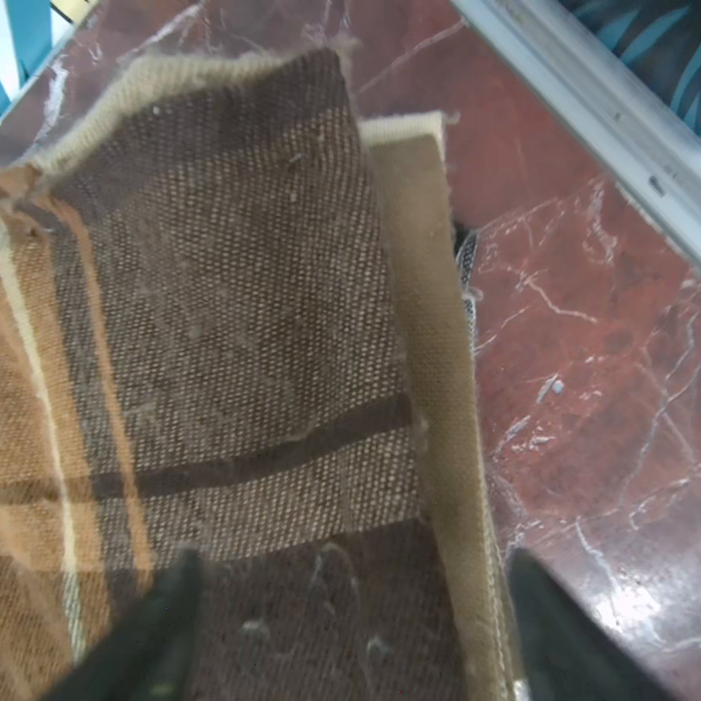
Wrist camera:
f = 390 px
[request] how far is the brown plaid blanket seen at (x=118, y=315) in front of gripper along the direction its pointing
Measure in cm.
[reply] Around 5.5 cm forward.
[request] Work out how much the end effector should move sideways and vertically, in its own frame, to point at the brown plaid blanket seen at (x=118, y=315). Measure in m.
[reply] Move the gripper 0.077 m to the left and 0.039 m up.
